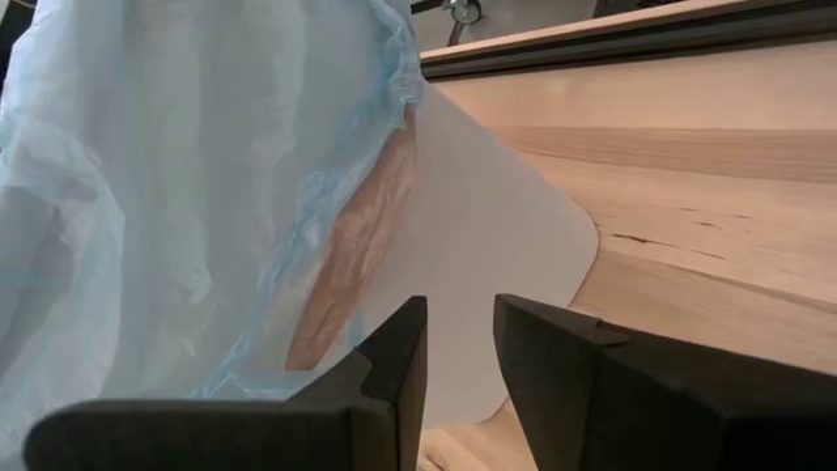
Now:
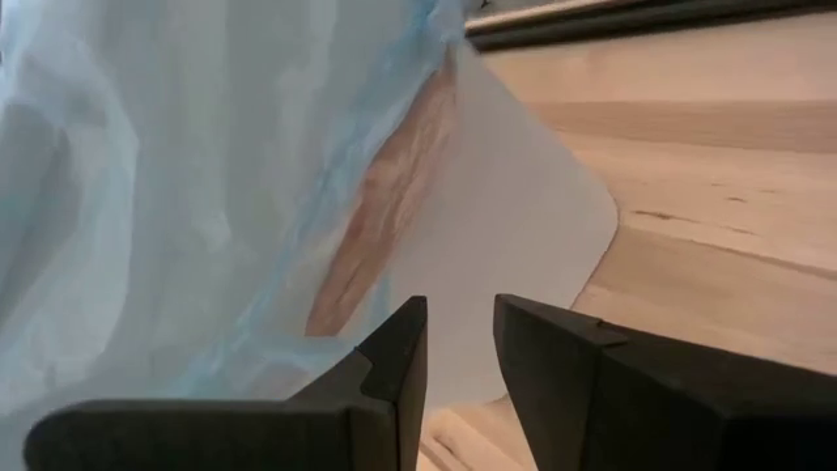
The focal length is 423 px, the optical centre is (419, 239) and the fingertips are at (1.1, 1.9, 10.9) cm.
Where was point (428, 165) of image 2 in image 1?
[392, 216]
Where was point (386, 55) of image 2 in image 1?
[352, 115]
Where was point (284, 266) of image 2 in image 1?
[263, 310]
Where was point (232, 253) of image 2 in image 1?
[212, 301]
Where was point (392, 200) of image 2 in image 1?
[360, 249]
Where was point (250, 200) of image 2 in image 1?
[229, 252]
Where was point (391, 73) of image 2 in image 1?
[357, 132]
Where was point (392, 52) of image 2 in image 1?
[359, 112]
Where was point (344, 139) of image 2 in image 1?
[313, 194]
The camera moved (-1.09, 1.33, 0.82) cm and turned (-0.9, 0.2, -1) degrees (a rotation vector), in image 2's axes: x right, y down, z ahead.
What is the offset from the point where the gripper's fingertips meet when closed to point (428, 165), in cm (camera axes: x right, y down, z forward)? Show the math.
Match in image 1: (392, 216)
Lens distortion: small
Corrected for the turn = (392, 216) rotated by (0.9, -0.2, 1) degrees = (391, 209)
Shift in y = 209 - 165 = 44 px
Pixels from centre = 209 - 239 = -30 px
Depth = (focal length · move down - pixels from centre · move ahead) / shift = (423 · 1.33 - (-30) · 0.82) / 44 = (562.59 - (-24.6)) / 44 = 587.19 / 44 = 13.3 cm
Right of the camera = (x - centre x) · depth / focal length = (428 - 419) · 13.3 / 423 = 0.3 cm
Down from the camera = (y - centre y) · depth / focal length = (165 - 239) · 13.3 / 423 = -2.3 cm
Offset = (right, down, depth) - fingertips = (0.3, -2.3, 13.3) - (1.1, 1.9, 10.9) = (-0.8, -4.2, 2.4) cm
If I closed now, would that point be between the fingertips? no
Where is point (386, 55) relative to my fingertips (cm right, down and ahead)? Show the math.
Match in image 1: (352, 115)
Lens distortion: small
Corrected for the turn = (352, 115) rotated by (0.9, -0.2, 1) degrees = (352, 107)
Shift in y = 107 - 55 = 52 px
Pixels from centre = 107 - 239 = -132 px
Depth = (focal length · move down - pixels from centre · move ahead) / shift = (423 · 1.33 - (-132) · 0.82) / 52 = (562.59 - (-108.24)) / 52 = 670.83 / 52 = 12.9 cm
Right of the camera = (x - centre x) · depth / focal length = (386 - 419) · 12.9 / 423 = -1.0 cm
Down from the camera = (y - centre y) · depth / focal length = (55 - 239) · 12.9 / 423 = -5.6 cm
Offset = (right, down, depth) - fingertips = (-1.0, -5.6, 12.9) - (1.1, 1.9, 10.9) = (-2.1, -7.5, 2.0) cm
If I closed now, would that point be between the fingertips? no
